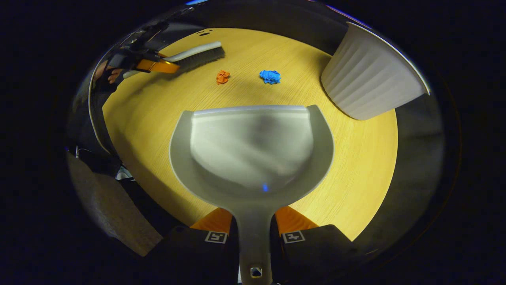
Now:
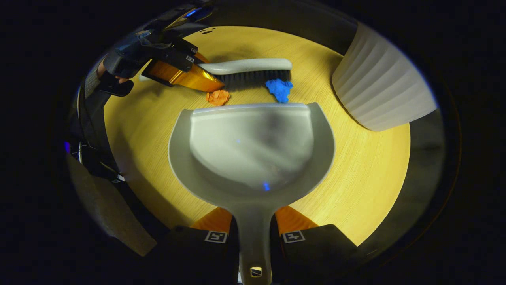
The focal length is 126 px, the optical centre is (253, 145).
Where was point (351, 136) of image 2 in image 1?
[338, 126]
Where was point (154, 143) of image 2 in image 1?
[161, 139]
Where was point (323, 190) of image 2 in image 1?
hidden
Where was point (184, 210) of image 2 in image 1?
[195, 201]
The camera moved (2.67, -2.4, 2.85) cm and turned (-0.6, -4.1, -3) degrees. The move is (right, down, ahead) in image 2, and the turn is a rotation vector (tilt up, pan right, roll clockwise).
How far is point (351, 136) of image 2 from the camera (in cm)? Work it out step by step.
Match in image 1: (338, 126)
Lens distortion: too large to triangulate
Depth: about 19.2 cm
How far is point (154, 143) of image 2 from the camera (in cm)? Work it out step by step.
Match in image 1: (161, 139)
Lens distortion: too large to triangulate
Depth: about 21.8 cm
